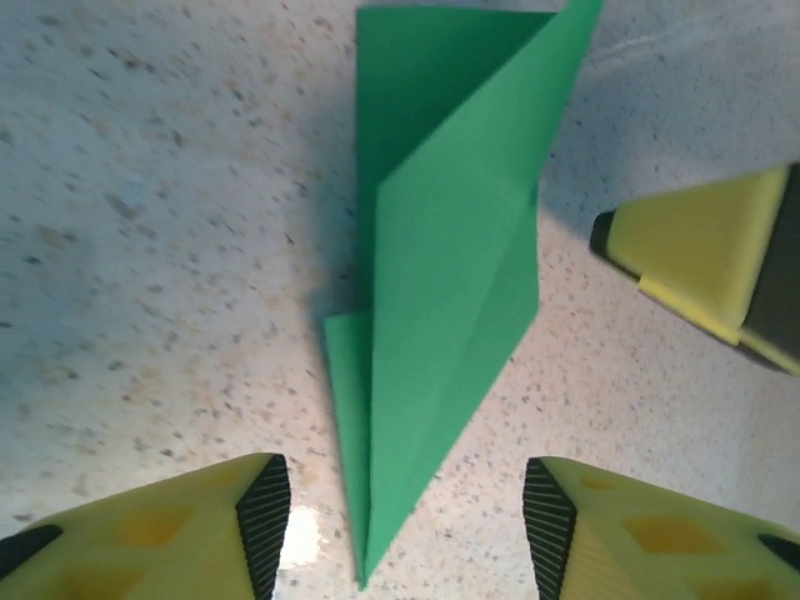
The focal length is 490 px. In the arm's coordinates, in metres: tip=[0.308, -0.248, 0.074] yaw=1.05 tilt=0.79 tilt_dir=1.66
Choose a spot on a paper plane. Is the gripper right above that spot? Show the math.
Paper plane: pixel (438, 314)
Where the gripper would land: (269, 406)
Error right in the picture ≈ 0.042 m
Error up in the picture ≈ 0.027 m
Picture right, in the arm's axes = (cos(yaw), sin(yaw)) = (cos(1.05), sin(1.05)) = (0.498, 0.867)
Picture up, in the arm's axes = (-sin(yaw), cos(yaw)) = (-0.867, 0.498)
Move = error right × picture right + error up × picture up = 0.042 × (0.498, 0.867) + 0.027 × (-0.867, 0.498) = (-0.002, 0.050) m
New position = tip + move = (0.308, -0.248) + (-0.002, 0.050) = (0.306, -0.198) m
Distance to move = √((-0.002)² + 0.050²) = 0.050 m
Lined up (within 0.02 m)? 0.050 ≥ 0.02, so no
